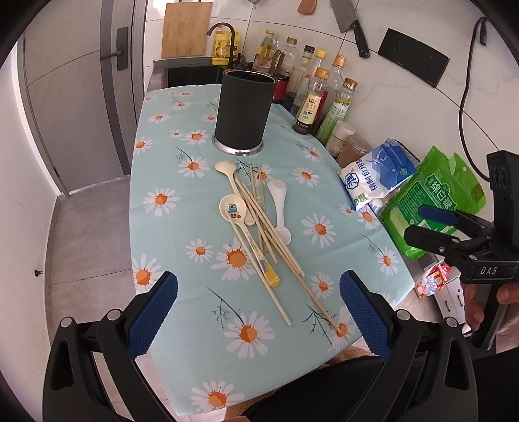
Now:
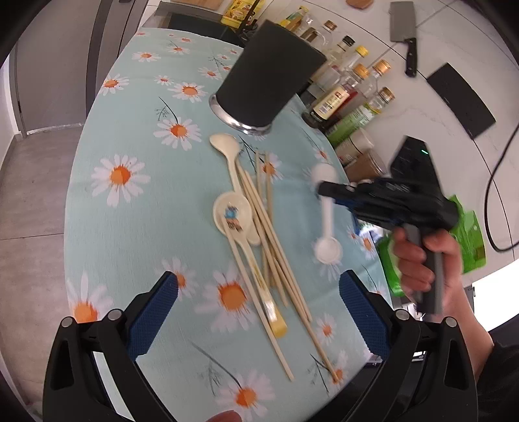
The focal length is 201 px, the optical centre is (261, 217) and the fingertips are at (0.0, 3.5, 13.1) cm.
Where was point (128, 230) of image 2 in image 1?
[169, 227]
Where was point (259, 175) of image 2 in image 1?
[254, 181]
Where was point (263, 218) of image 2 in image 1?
[255, 207]
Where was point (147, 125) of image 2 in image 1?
[172, 167]
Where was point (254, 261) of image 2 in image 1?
[249, 236]
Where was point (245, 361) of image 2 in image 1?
[247, 304]
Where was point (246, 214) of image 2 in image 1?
[242, 206]
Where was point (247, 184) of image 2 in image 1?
[242, 188]
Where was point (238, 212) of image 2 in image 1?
[237, 207]
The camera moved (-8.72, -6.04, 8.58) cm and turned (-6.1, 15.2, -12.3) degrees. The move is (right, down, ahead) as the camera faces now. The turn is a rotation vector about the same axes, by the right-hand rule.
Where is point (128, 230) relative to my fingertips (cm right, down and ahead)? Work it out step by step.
In image 1: (169, 227)
Lens distortion: noticeable, but triangulation still works here
Without the rotation = (169, 227) rotated by (6.1, -15.2, 12.3) degrees = (96, 175)
Parallax in y = 175 - 230 = -55 px
Pixels from centre = 175 - 217 = -42 px
Depth = (focal length * move down - pixels from centre * move ahead) / parallax = (201 * (-6.04) - (-42) * 8.58) / (-55) = (-1214.04 - (-360.36)) / (-55) = -853.68 / (-55) = 15.5 cm
Right of the camera ~ -12.2 cm
Down from the camera ~ 1.3 cm
From the fingertips = (right, down, depth) - fingertips = (-12.2, 1.3, 15.5) - (0.0, 3.5, 13.1) = (-12.2, -2.2, 2.4) cm
Would closing now pinch that exact spot? no
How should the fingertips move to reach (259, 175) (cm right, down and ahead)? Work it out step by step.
In image 1: (254, 181)
Lens distortion: small
Without the rotation = (254, 181) rotated by (6.1, -15.2, 12.3) degrees = (209, 150)
Parallax in x = 209 - 259 = -50 px
Pixels from centre = 209 - 261 = -52 px
Depth = (focal length * move right - pixels from centre * move ahead) / parallax = (201 * (-8.72) - (-52) * 8.58) / (-50) = (-1752.72 - (-446.16)) / (-50) = -1306.56 / (-50) = 26.1 cm
Right of the camera ~ -0.1 cm
Down from the camera ~ -5.5 cm
From the fingertips = (right, down, depth) - fingertips = (-0.1, -5.5, 26.1) - (0.0, 3.5, 13.1) = (-0.1, -9.0, 13.0) cm
Would closing now pinch that exact spot? no
